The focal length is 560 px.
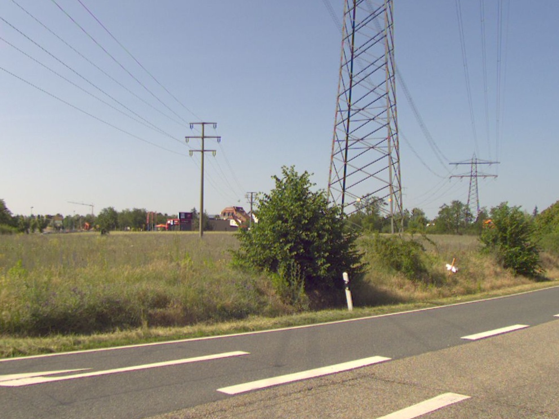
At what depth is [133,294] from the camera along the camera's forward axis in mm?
12402

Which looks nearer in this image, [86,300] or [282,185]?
[86,300]

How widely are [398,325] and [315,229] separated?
593cm

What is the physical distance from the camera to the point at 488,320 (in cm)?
1324

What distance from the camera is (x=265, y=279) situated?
1664 cm

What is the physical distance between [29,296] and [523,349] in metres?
8.79

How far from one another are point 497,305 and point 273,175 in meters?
7.93

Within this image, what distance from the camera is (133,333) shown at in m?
9.33

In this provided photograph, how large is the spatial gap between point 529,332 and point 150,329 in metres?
7.50

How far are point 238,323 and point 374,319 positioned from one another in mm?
3599

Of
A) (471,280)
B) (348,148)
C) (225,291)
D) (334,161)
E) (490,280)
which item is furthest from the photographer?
(348,148)

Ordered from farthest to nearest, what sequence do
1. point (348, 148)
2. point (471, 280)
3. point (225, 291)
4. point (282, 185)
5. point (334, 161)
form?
point (348, 148) → point (334, 161) → point (471, 280) → point (282, 185) → point (225, 291)

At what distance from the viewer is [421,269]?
25.8m

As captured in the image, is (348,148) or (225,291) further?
(348,148)

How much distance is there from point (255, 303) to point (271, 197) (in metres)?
4.45

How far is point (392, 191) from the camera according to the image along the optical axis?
50647mm

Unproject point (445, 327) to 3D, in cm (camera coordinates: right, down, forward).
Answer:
(340, 236, 1192)

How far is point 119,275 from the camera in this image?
13921 millimetres

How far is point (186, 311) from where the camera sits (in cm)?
1278

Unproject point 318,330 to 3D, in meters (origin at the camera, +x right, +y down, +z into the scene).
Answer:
(0.75, 2.29, 10.96)

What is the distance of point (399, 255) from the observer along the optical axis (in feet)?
80.7

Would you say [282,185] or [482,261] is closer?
[282,185]

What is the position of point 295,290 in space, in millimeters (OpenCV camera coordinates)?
(454, 2321, 16629)
